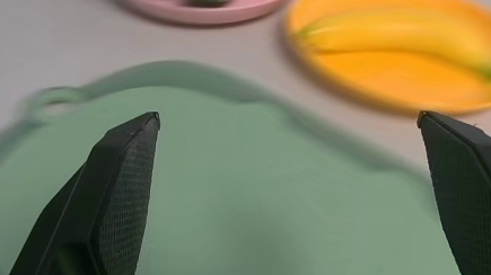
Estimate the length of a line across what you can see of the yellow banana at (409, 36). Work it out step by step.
True size ≈ 12.8 cm
Endpoints: (316, 21), (488, 50)
Apparent size = √((488 - 316)² + (50 - 21)²) = 174 px
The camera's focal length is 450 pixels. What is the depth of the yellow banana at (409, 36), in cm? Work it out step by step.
Depth = focal length · true size / apparent size = 450 · 12.8 / 174 = 33.1 cm
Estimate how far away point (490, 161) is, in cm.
9.4
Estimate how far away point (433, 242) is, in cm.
21.9
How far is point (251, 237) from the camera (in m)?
0.215
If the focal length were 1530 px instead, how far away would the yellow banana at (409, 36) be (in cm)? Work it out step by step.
Depth = focal length · true size / apparent size = 1530 · 12.8 / 174 = 112.6 cm
